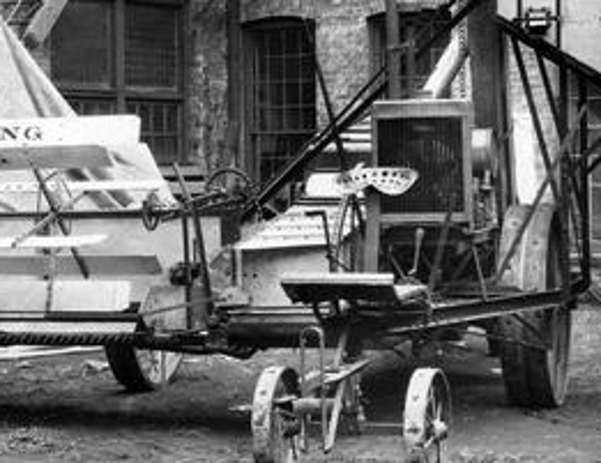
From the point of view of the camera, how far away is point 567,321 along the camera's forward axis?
10806 millimetres

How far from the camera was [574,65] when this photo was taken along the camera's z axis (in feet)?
33.5

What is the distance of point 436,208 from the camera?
367 inches

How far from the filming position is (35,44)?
14886 mm

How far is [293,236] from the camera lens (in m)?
10.4

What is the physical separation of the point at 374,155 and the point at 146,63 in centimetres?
998

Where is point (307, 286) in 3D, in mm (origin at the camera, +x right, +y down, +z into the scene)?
(33, 282, 7979)

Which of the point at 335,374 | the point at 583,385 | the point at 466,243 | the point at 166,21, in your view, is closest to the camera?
the point at 335,374

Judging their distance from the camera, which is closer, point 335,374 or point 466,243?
point 335,374

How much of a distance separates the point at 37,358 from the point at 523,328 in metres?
4.97

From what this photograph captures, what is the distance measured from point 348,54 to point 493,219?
9.41 metres

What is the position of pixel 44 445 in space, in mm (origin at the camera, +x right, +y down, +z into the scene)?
(-1503, 1262, 9091)

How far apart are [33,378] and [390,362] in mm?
2894

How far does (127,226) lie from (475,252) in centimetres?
223

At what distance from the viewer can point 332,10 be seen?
19.1 meters

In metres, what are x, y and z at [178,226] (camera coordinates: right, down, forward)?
(-0.78, -0.03, 9.87)

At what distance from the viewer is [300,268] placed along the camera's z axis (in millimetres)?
10353

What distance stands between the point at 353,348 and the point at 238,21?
11.5 meters

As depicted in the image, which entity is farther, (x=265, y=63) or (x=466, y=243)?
(x=265, y=63)

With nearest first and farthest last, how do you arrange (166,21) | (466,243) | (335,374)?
(335,374) < (466,243) < (166,21)

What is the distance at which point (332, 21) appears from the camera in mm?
19148

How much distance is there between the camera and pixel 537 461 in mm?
8807
